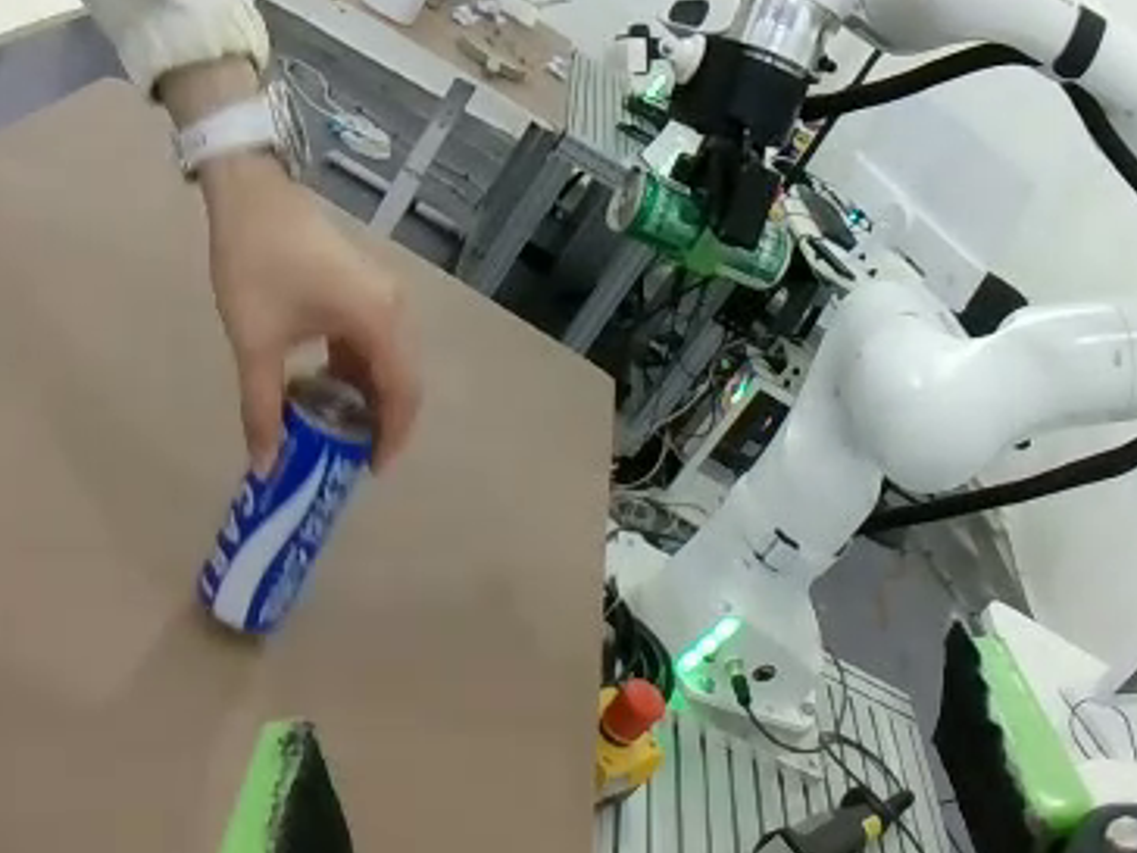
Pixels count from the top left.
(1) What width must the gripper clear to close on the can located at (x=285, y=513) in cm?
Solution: 4.7 centimetres
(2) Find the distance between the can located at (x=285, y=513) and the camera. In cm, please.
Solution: 53.2 centimetres
